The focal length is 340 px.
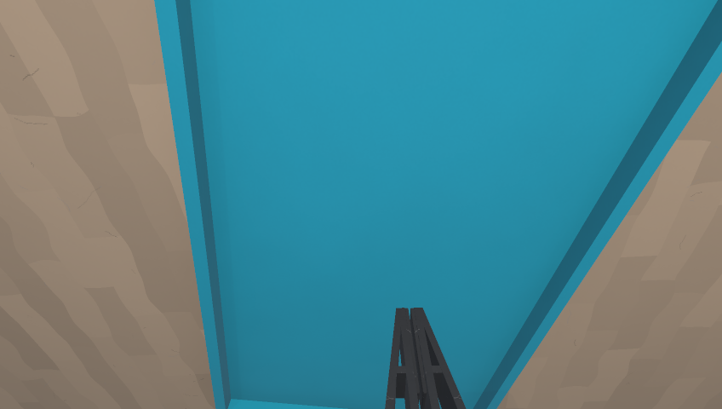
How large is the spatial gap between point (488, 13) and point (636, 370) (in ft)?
0.646

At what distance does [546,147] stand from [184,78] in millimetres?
110

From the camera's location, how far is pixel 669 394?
188mm

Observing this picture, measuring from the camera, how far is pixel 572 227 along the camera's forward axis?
0.412 ft

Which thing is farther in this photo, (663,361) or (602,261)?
(663,361)

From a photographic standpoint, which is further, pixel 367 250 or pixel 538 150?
pixel 367 250

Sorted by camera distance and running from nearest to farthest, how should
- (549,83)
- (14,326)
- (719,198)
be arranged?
(549,83) < (719,198) < (14,326)

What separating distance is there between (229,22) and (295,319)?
0.119m

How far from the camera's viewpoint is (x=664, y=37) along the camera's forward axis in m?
0.092

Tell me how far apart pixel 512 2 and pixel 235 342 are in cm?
17.2

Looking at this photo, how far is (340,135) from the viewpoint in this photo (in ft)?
0.353

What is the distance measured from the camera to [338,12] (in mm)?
90

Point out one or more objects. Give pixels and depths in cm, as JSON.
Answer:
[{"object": "tray", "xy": [412, 175], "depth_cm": 11.5}]

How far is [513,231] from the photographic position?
127mm

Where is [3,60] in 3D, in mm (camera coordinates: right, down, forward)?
(-105, -42, 99)

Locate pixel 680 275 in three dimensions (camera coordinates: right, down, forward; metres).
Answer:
(0.134, 0.030, 0.142)

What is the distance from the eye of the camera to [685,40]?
9.2 cm

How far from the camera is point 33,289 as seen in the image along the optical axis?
149 millimetres
